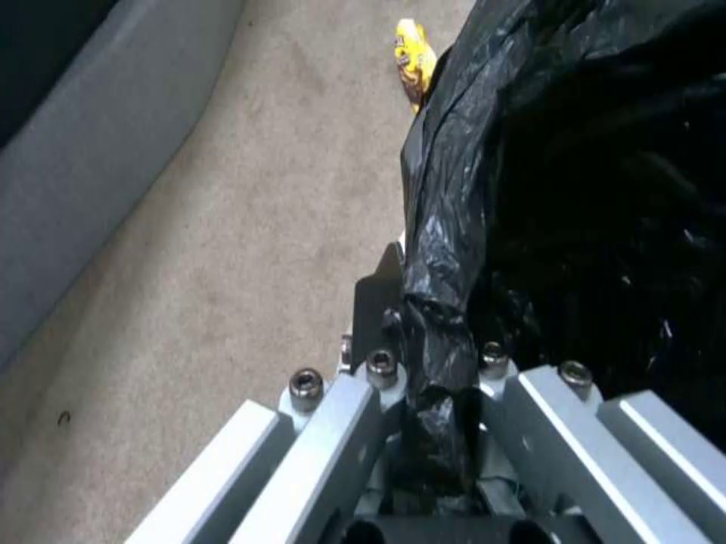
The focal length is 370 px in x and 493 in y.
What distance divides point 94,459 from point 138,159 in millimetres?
353

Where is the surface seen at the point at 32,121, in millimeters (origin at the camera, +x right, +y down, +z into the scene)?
(-406, -144, 450)

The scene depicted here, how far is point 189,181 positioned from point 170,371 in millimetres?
271

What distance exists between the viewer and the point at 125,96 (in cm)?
55.2

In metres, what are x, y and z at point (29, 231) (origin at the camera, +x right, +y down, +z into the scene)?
(-0.445, -0.046, 0.489)

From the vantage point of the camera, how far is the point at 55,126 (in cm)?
47.5

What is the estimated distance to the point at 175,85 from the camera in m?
0.637

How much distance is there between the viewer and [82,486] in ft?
1.463

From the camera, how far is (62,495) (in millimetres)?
445

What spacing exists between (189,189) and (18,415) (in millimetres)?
336

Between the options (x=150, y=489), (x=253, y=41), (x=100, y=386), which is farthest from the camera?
(x=253, y=41)

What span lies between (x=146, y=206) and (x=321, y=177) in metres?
0.311

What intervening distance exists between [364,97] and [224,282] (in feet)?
1.144

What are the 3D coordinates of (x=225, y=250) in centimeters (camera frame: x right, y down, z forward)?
(-21.0, -3.1, 56.9)

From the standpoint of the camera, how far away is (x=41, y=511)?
44.0 cm

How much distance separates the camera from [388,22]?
2.492 feet

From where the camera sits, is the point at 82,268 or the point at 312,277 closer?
the point at 312,277

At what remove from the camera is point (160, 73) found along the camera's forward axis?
60.2 cm

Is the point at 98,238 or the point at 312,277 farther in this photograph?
the point at 98,238

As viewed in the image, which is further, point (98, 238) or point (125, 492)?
point (98, 238)

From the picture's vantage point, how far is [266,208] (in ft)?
1.939

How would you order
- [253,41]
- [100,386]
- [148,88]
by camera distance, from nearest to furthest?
[100,386], [148,88], [253,41]

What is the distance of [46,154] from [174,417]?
0.306 metres
